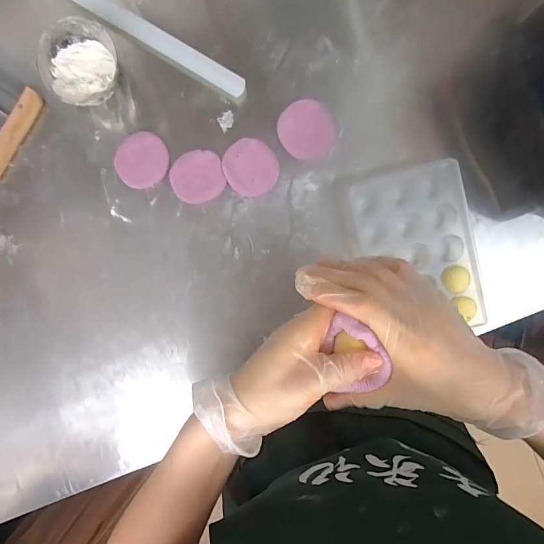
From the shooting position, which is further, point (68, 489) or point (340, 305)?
point (68, 489)

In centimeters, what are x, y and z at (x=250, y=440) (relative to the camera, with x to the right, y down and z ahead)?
(-1.5, 11.9, 26.0)

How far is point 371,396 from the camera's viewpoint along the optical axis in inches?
11.25

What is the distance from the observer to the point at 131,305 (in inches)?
23.38

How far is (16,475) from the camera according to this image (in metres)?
0.594

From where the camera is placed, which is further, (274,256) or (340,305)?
(274,256)

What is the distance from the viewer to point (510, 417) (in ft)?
0.869

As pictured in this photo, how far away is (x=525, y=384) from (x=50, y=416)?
2.139ft

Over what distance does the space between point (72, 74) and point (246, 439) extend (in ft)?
1.908

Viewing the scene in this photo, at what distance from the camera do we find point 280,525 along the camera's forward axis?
25.0cm

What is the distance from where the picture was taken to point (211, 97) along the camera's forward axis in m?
0.597

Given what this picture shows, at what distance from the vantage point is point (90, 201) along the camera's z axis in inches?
23.50

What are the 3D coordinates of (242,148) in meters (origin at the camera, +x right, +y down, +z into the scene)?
(-0.046, -0.177, 0.586)

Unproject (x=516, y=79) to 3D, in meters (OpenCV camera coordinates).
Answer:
(0.396, -0.310, 0.692)

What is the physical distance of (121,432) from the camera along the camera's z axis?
596 millimetres

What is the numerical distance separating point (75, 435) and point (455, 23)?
951 mm

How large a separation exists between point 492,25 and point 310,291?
0.679 m

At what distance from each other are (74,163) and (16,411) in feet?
1.350

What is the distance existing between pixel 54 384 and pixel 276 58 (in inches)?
24.03

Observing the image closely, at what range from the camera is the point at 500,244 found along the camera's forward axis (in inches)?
23.54
